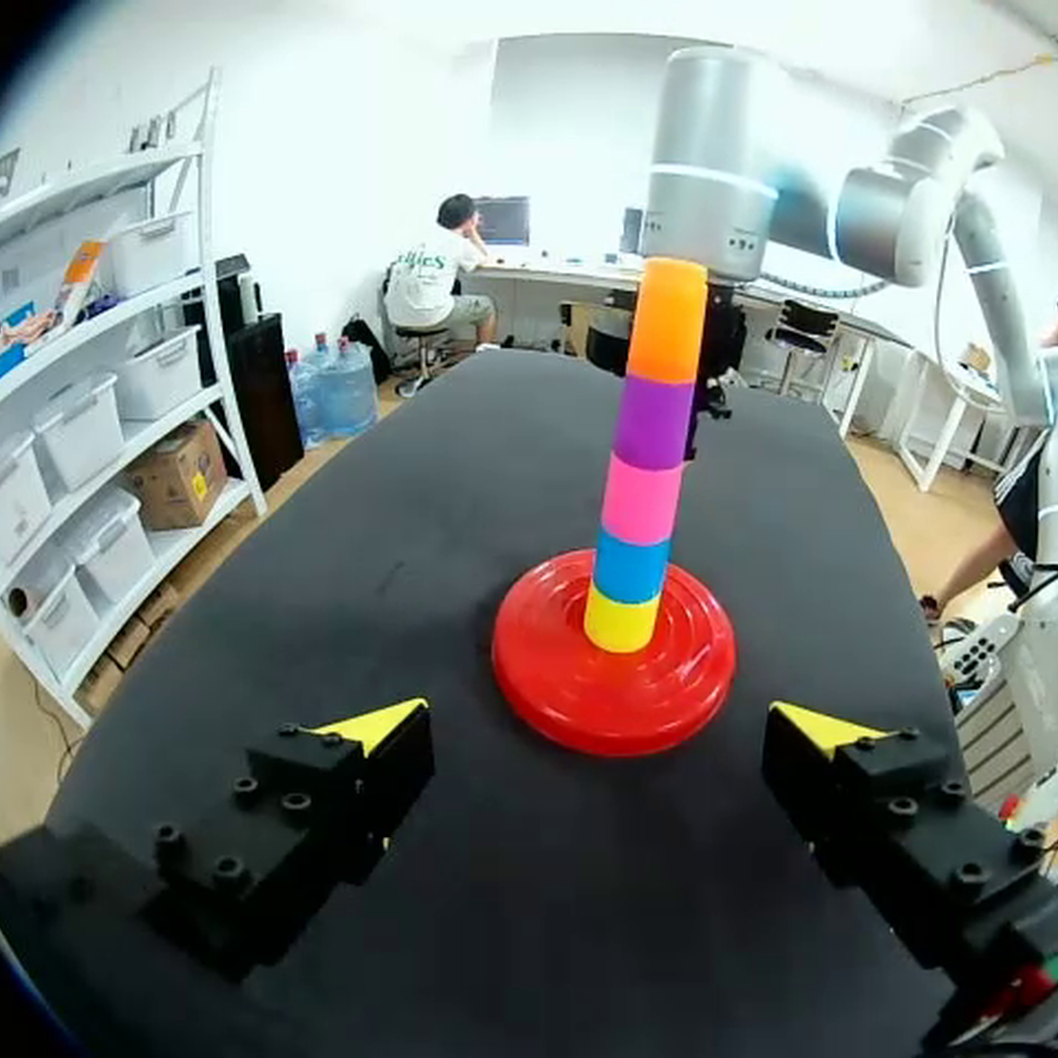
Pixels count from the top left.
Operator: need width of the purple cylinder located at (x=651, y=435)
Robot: around 0.033 meters
